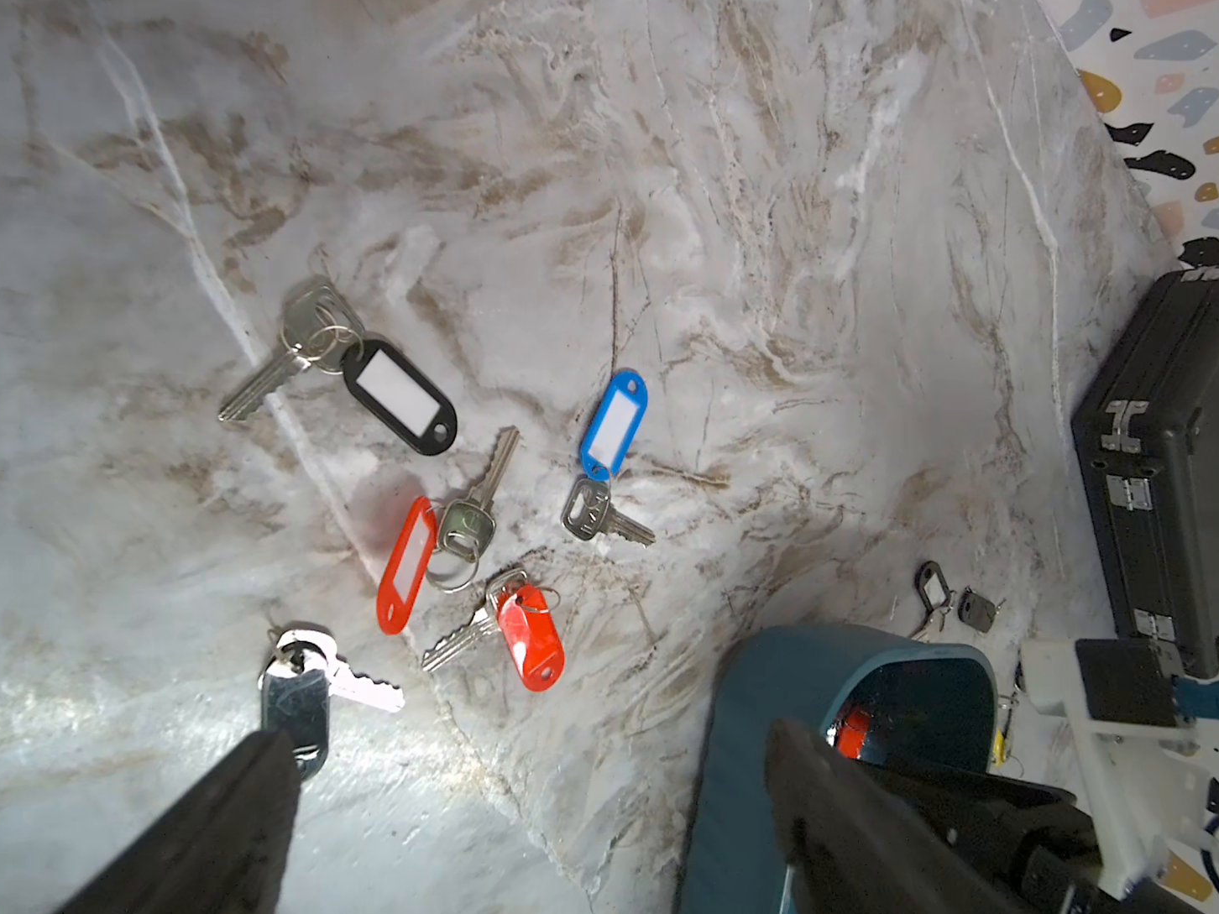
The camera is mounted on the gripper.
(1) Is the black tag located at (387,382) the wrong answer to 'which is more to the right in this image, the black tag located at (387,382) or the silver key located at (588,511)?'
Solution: Yes.
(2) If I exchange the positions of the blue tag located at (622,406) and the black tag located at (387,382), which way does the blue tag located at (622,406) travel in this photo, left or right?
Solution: Left.
